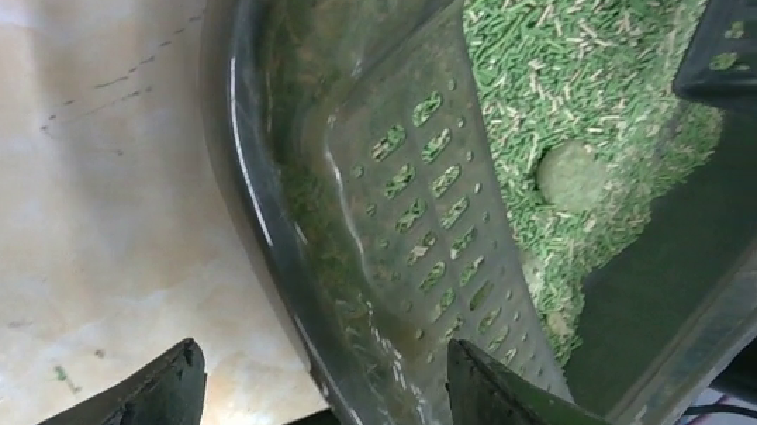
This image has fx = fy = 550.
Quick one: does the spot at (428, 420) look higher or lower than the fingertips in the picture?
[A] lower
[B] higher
[A]

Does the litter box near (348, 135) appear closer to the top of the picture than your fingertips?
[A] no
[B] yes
[B]

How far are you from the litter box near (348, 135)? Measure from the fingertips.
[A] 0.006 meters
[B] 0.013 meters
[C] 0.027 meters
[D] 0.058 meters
[D]

